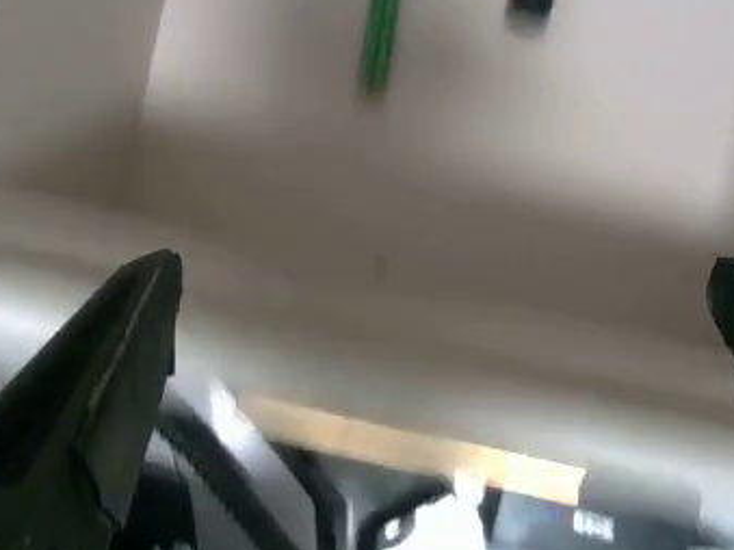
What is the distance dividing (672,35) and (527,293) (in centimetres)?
14.9

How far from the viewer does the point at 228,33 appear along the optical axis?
0.361 metres

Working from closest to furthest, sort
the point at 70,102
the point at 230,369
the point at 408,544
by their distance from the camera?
the point at 230,369 < the point at 70,102 < the point at 408,544

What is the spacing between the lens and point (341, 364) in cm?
20.4

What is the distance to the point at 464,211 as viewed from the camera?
35.9cm

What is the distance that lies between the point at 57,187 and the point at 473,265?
195mm

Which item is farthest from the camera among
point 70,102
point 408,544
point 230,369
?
point 408,544

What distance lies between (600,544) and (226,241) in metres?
0.549

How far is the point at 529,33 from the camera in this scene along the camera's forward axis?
355 millimetres

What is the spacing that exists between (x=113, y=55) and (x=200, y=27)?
2.26 inches

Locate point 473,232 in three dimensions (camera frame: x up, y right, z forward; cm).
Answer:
(2.1, 5.4, 35.9)

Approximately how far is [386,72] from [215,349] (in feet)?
0.653

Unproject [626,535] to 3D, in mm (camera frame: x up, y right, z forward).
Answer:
(-269, 267, 705)

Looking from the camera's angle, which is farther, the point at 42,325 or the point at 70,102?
the point at 70,102

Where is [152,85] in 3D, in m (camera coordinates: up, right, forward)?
(0.096, -0.108, 0.364)

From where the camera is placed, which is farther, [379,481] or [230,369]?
[379,481]

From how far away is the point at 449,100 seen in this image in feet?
1.168

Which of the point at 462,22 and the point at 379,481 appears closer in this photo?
the point at 462,22

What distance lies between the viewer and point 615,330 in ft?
1.142

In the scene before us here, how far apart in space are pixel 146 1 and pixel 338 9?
92 mm

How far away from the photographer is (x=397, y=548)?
75.0 cm

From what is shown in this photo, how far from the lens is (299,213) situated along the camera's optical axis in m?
0.362

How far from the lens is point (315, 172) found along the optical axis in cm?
36.1
